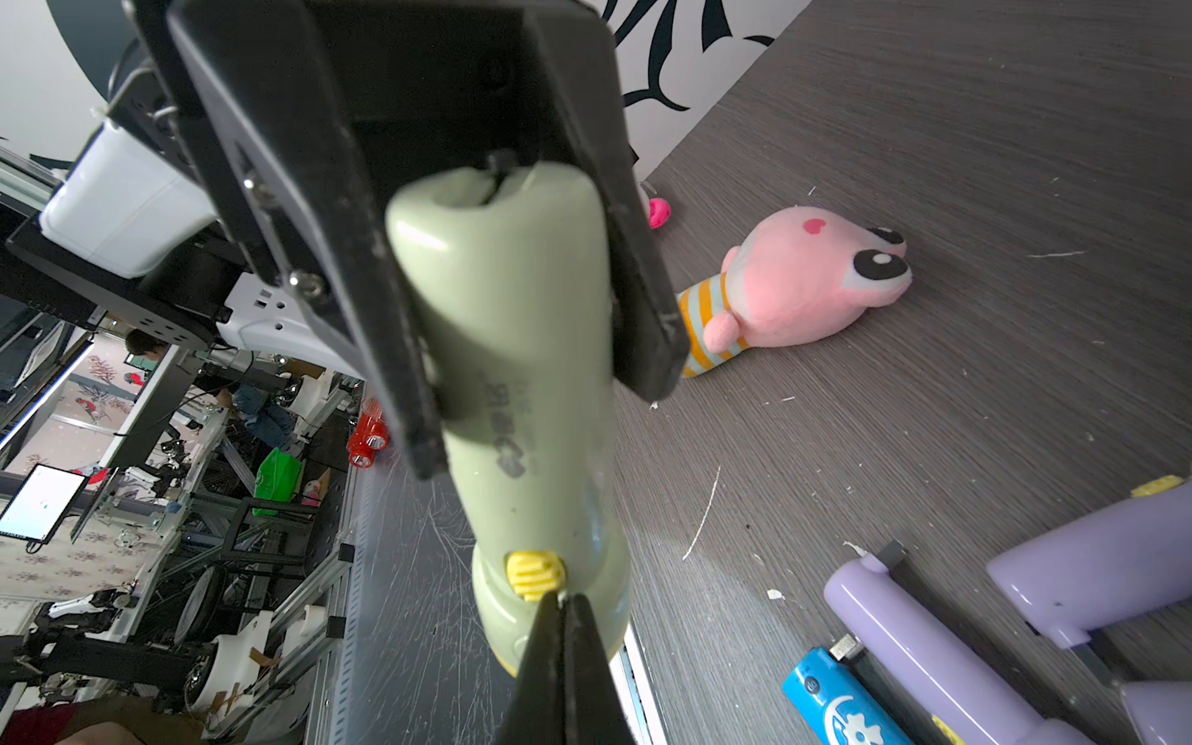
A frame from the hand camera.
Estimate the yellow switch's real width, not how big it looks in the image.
0.013 m.
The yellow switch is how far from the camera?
0.087 m.
